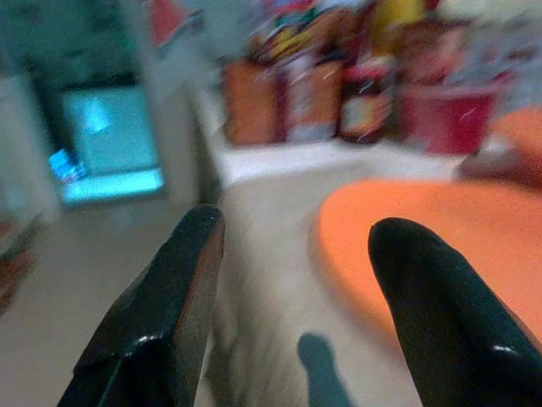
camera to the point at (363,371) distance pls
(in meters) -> 0.161
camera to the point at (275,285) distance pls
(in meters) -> 0.223
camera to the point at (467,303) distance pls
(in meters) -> 0.062
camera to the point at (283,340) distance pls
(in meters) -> 0.184
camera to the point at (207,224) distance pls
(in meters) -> 0.089
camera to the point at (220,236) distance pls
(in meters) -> 0.100
